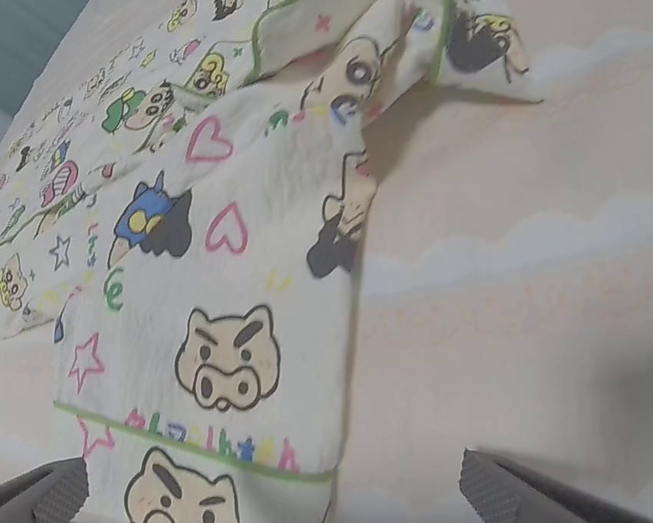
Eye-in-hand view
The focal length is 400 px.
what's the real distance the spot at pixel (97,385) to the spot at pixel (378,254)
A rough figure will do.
14 cm
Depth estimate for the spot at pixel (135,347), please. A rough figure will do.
16 cm
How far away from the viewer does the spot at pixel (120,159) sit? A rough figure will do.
26 cm
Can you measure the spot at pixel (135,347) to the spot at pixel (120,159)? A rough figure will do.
17 cm
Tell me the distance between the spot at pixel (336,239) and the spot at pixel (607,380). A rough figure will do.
9 cm
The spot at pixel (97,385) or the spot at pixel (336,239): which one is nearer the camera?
The spot at pixel (336,239)
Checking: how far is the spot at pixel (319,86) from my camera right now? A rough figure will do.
14 cm
